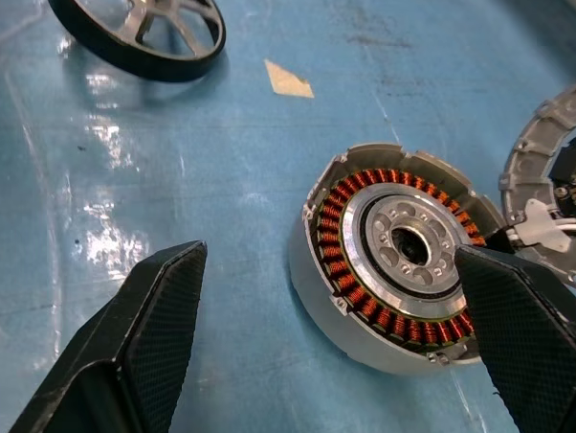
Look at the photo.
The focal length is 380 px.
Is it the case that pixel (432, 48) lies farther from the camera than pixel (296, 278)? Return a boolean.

true

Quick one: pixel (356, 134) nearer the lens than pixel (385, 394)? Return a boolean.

false

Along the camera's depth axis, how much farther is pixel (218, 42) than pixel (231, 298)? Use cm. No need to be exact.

6 cm

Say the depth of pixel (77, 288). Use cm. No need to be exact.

13 cm

